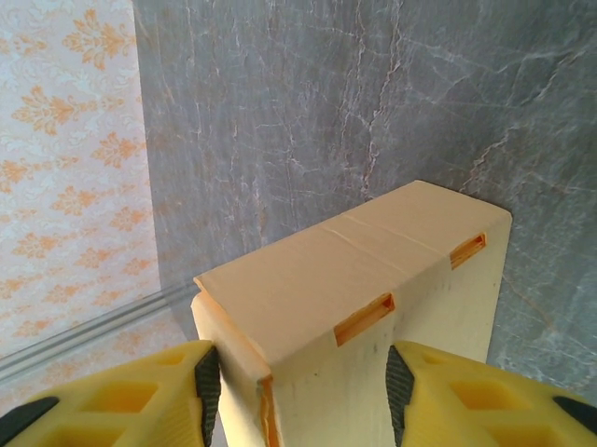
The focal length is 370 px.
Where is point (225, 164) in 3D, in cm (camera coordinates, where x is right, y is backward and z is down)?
(-6.3, -29.9, -4.6)

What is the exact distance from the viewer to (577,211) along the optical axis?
11.0cm

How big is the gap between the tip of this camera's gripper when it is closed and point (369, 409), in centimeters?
3.1

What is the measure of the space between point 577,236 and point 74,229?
0.59 meters

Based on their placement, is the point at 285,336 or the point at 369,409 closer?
the point at 285,336

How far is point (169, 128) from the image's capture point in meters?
0.38

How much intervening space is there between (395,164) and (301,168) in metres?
0.07

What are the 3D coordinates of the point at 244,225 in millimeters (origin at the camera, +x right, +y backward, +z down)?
(-48, -308, 5)

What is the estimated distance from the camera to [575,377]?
127 millimetres

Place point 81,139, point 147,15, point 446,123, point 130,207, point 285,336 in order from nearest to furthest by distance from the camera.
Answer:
point 285,336
point 446,123
point 147,15
point 81,139
point 130,207

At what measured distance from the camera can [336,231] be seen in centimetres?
11.9

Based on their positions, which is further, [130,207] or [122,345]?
[122,345]

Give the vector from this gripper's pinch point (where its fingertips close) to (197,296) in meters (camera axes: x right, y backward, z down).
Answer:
(-0.029, -0.005, -0.015)

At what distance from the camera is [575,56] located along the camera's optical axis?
3.87 inches

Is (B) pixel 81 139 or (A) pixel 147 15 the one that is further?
(B) pixel 81 139

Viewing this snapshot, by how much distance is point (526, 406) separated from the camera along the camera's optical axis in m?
0.06

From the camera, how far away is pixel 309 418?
0.09 m

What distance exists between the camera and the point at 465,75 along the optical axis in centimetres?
12.3

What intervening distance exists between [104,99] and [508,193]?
429 millimetres

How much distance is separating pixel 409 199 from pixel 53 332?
0.78m

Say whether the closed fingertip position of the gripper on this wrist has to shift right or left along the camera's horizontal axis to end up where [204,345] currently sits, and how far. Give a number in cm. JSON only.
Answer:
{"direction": "left", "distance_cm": 2.3}

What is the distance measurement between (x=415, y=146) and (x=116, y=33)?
0.36 m

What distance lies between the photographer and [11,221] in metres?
0.46

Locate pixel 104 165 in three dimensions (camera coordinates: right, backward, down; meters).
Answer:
(-0.259, -0.472, -0.072)

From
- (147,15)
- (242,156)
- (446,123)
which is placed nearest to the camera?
(446,123)

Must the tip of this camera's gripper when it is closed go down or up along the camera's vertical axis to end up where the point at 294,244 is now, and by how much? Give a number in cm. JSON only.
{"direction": "up", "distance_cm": 2.8}

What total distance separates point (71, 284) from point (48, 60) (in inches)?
15.62
